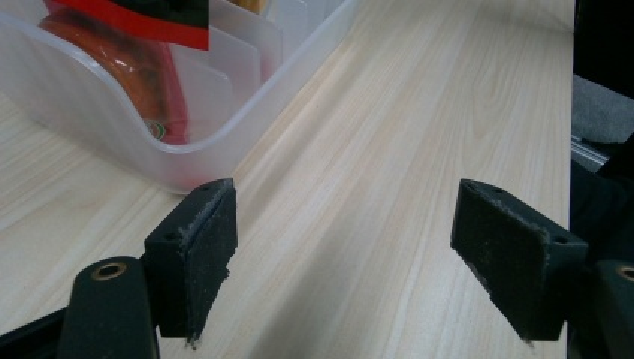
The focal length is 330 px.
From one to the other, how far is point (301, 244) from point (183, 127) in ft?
0.272

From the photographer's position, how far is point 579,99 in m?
1.251

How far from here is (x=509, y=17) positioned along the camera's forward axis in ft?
1.161

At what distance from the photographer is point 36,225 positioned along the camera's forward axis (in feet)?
0.504

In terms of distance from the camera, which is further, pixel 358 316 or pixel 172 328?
pixel 358 316

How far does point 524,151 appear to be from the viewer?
0.777 feet

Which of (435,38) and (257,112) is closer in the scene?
(257,112)

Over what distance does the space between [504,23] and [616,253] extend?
0.245 meters

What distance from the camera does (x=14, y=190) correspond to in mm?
161

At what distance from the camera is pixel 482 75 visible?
0.929 ft

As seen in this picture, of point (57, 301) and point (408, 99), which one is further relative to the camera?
point (408, 99)

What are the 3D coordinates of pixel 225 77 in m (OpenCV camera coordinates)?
(-0.038, -0.043, 0.135)

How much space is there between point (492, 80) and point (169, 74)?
26.3 centimetres

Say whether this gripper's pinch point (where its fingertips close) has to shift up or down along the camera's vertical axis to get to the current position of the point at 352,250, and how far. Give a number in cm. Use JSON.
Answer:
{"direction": "down", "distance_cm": 3.0}

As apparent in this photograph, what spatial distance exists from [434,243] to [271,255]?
91 millimetres

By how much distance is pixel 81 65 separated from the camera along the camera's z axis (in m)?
0.098

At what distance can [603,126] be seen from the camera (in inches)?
46.35

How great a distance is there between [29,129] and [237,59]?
5.11 inches

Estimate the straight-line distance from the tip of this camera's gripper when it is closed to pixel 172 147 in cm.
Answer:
7.1

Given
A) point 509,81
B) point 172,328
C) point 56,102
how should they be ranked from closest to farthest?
point 172,328 < point 56,102 < point 509,81

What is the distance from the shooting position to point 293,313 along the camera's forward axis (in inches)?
5.94

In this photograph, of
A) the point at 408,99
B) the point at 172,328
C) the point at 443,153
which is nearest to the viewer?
the point at 172,328

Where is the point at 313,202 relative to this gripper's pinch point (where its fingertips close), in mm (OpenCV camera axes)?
(-12, 6, 71)

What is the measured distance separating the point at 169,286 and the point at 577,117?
1518 millimetres

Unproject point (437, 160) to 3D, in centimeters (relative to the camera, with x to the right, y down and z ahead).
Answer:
(8.1, -1.3, 21.8)

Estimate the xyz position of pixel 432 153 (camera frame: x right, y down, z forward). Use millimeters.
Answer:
(79, -18, 221)

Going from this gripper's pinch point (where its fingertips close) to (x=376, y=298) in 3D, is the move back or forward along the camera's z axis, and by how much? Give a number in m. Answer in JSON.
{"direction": "forward", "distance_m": 0.047}
